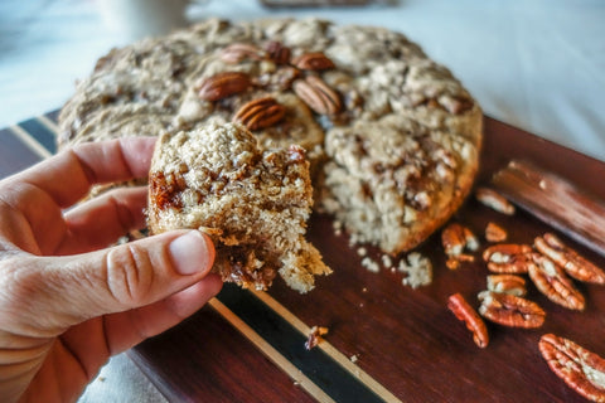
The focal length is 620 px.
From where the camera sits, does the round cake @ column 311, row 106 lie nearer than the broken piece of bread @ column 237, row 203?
no
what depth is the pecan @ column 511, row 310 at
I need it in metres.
about 0.269 m
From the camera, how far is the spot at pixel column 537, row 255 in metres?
about 0.290 m
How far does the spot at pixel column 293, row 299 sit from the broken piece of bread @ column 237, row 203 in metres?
about 0.071 m
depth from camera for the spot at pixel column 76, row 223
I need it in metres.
about 0.278 m
